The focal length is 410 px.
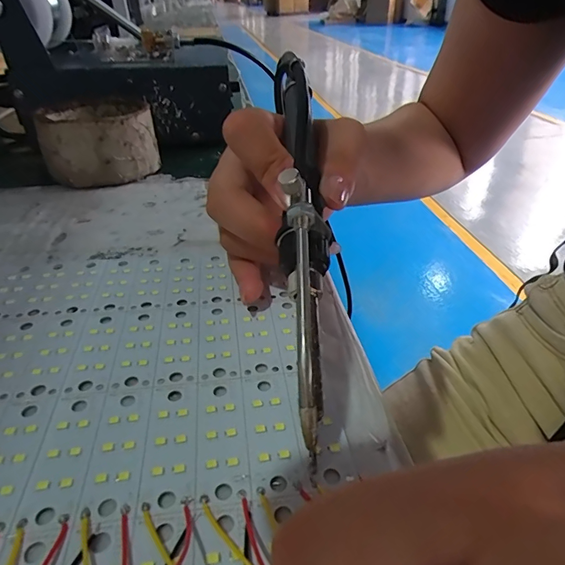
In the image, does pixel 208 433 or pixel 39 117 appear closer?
pixel 208 433

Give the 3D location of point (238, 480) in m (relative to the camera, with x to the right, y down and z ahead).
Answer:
(-0.013, 0.059, 0.122)

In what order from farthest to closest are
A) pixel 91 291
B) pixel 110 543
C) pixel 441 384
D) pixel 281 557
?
pixel 441 384 > pixel 91 291 > pixel 110 543 > pixel 281 557

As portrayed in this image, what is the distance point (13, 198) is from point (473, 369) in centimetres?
37.8

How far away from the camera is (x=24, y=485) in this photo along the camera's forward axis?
0.392 ft

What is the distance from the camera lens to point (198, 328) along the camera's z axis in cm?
17.7

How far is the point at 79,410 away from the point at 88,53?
347mm

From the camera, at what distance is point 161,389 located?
15.0 centimetres

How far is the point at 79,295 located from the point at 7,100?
255 mm

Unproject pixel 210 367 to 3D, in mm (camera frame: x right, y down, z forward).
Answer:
(-28, 33, 159)

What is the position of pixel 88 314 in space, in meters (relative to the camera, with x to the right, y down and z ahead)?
(-0.086, 0.014, 0.183)

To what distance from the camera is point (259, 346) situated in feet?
0.551

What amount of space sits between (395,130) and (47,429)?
1.033 feet

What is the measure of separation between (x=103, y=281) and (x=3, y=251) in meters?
0.075

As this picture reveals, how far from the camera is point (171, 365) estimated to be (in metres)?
0.159

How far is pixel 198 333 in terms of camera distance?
0.175 meters

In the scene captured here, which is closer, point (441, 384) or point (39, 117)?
point (39, 117)

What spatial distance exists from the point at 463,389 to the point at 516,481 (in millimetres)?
292

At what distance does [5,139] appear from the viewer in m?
0.397

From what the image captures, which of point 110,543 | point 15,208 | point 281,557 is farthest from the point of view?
point 15,208

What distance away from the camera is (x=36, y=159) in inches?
14.75

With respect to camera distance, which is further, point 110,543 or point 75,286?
point 75,286

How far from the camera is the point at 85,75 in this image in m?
0.345
